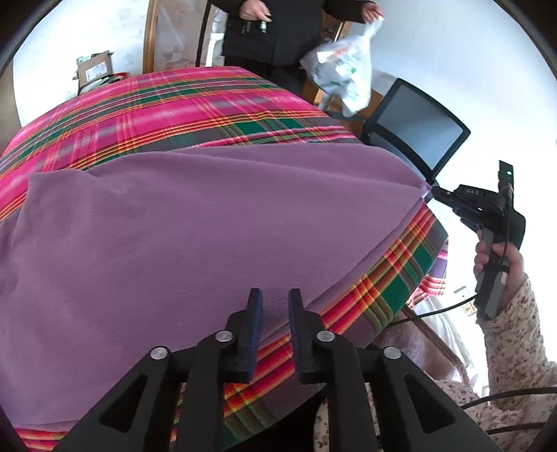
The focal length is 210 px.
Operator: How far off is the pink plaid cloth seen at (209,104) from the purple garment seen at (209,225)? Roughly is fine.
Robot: 25 cm.
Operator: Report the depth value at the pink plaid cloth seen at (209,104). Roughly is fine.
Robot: 28 cm.
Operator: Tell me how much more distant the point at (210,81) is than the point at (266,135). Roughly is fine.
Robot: 10 cm.
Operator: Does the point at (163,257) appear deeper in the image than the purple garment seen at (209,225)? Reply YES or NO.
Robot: NO.
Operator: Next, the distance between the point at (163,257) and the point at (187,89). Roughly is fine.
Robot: 36 cm.
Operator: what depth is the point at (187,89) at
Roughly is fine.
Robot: 31 cm.
